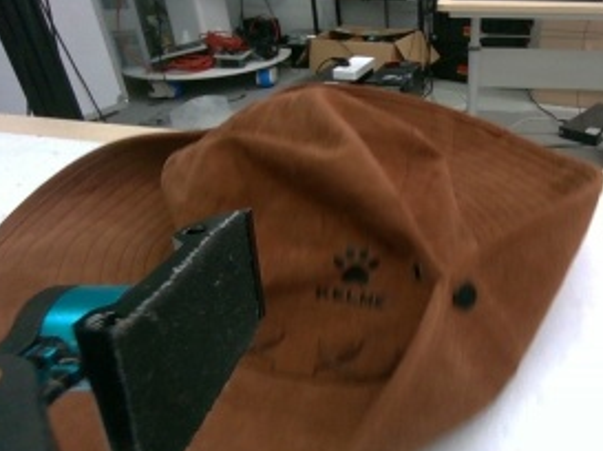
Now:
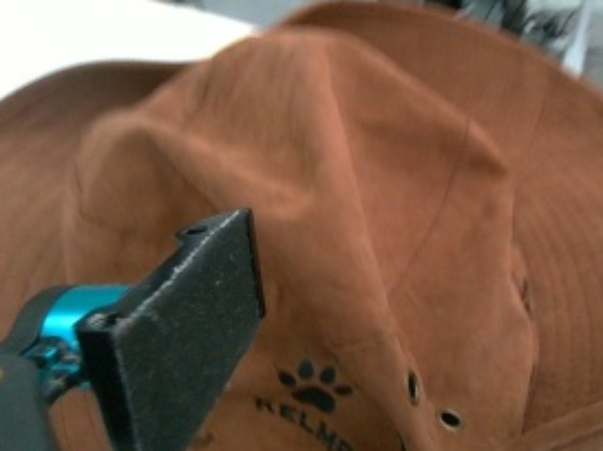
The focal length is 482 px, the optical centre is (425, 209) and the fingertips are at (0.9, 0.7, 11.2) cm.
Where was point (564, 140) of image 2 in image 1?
[472, 156]
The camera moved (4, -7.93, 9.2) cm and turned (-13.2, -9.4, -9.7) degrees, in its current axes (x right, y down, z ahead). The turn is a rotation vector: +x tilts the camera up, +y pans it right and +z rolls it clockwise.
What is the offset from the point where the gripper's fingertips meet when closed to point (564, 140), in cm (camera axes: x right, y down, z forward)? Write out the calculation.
Match in image 1: (472, 156)
Lens distortion: small
With the camera's turn undone = (472, 156) rotated by (13.2, 9.4, 9.7) degrees = (578, 52)
Disparity in y = 52 − 140 = -88 px
Pixels from centre = 52 − 209 = -157 px
Depth = (focal length × move down − pixels from centre × move ahead) ÷ disparity = (482 × (-7.93) − (-157) × 9.2) ÷ (-88) = (-3822.26 − (-1444.4)) ÷ (-88) = -2377.86 ÷ (-88) = 27.0 cm
Right of the camera = (x − centre x) × depth ÷ focal length = (564 − 425) × 27.0 ÷ 482 = 7.8 cm
Down from the camera = (y − centre y) × depth ÷ focal length = (140 − 209) × 27.0 ÷ 482 = -3.9 cm
From the fingertips = (right, down, depth) − fingertips = (7.8, -3.9, 27.0) − (0.9, 0.7, 11.2) = (6.9, -4.6, 15.8) cm
If I closed now, would that point be between the fingertips? no
